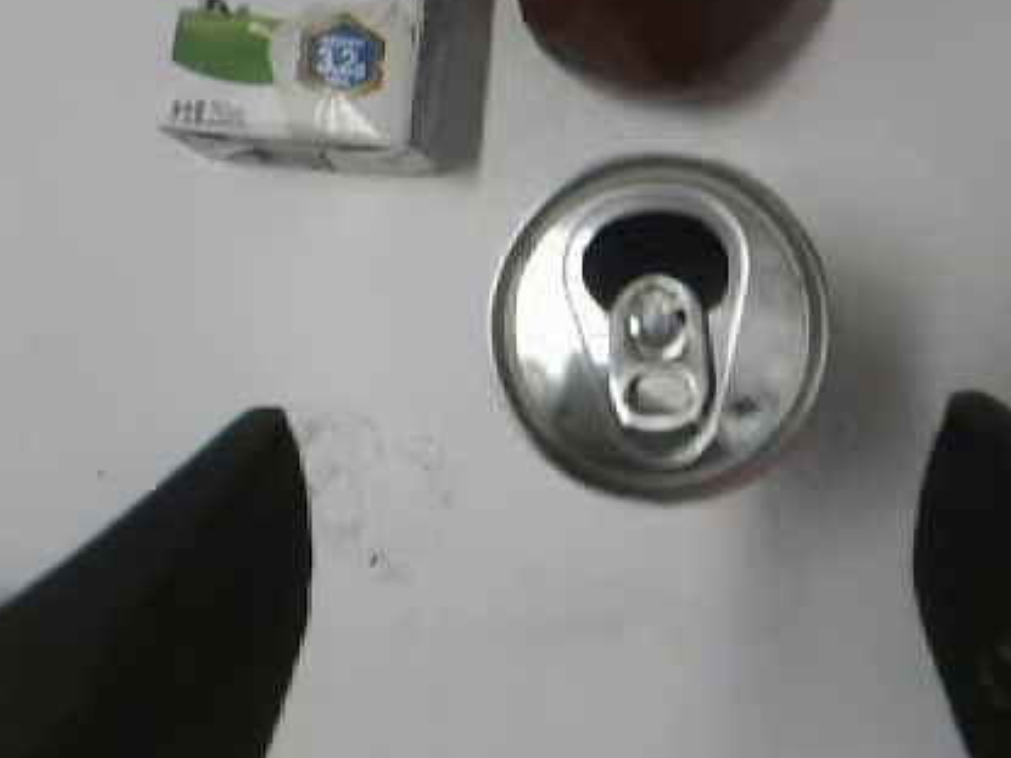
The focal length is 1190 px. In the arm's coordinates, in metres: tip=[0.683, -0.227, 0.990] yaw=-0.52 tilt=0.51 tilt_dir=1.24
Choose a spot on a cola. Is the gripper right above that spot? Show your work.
Cola: at (658, 322)
Going straight down, the gripper lands at: (649, 450)
Offset right in the picture: about 0.002 m
Offset up in the picture: about 0.019 m
Picture right, in the arm's axes = (cos(yaw), sin(yaw)) = (cos(-0.52), sin(-0.52)) = (0.868, -0.497)
Picture up, in the arm's axes = (-sin(yaw), cos(yaw)) = (0.497, 0.868)
Move = offset right * picture right + offset up * picture up = 0.002 * (0.868, -0.497) + 0.019 * (0.497, 0.868) = (0.011, 0.015) m
Target = tip + move = (0.683, -0.227) + (0.011, 0.015) = (0.694, -0.212) m
Distance to move = sqrt(0.011^2 + 0.015^2) = 0.019 m
Lined up (within 0.02 m)? 0.019 < 0.02, so yes
